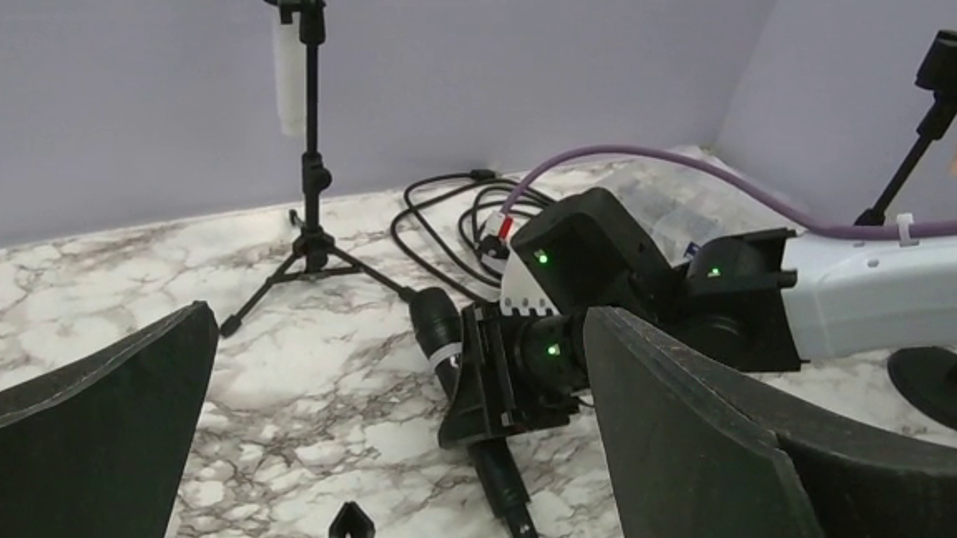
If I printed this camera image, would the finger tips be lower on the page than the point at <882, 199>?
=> yes
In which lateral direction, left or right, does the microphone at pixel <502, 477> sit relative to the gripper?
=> right
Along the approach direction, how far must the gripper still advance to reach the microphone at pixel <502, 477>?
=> 101 millimetres
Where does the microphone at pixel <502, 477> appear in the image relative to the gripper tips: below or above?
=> below
